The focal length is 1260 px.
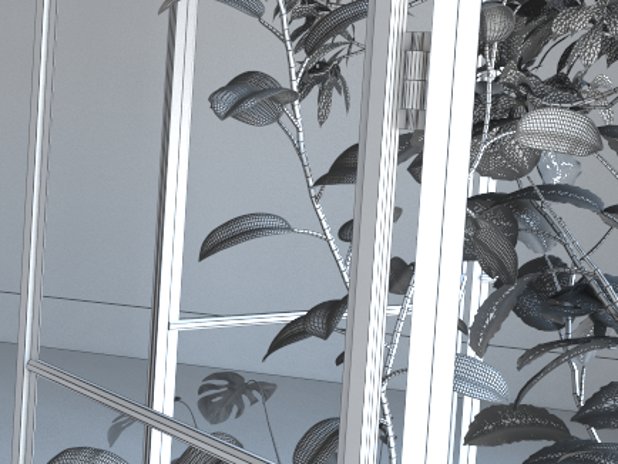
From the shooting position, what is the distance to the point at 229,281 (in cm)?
750

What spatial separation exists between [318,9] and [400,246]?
4880 mm

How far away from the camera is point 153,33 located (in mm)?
7428

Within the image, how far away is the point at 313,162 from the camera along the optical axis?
7.35 metres

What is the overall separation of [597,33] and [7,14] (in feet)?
19.6

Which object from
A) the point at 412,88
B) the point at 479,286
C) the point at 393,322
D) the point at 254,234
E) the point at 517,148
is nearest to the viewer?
the point at 412,88

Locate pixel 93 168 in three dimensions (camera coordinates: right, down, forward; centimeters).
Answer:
(-130, -38, 757)

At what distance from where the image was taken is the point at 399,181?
729 centimetres

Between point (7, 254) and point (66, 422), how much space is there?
1.94 m

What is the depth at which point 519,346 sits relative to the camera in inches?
286

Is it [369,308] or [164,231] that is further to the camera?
[164,231]

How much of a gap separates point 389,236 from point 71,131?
6334mm

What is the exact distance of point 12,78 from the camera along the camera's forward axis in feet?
24.9

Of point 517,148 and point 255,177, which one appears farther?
point 255,177

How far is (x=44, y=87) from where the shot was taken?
203 cm

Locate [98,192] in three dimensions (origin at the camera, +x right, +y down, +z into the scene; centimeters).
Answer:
(-127, -23, 757)

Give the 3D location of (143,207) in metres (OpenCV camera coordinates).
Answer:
(-0.99, -0.15, 7.54)

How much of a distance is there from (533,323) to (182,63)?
933 millimetres

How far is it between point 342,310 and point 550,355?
5.82 metres

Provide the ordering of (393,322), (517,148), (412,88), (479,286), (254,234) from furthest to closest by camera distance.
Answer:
(393,322)
(479,286)
(517,148)
(254,234)
(412,88)

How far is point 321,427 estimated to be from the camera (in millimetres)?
1736

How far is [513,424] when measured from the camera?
2799mm

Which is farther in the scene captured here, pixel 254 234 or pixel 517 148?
pixel 517 148
